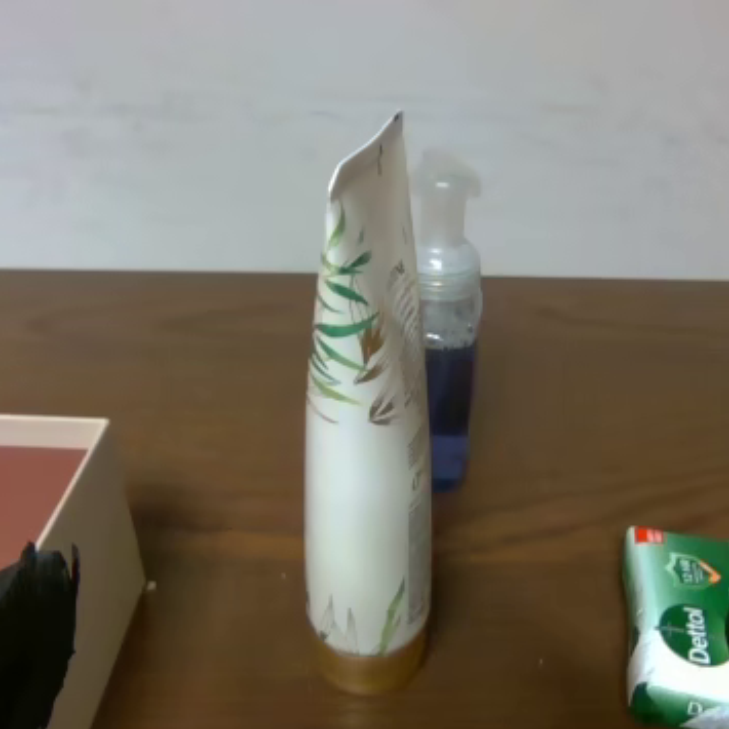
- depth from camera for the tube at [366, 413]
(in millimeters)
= 200
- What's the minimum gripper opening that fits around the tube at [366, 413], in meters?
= 0.04
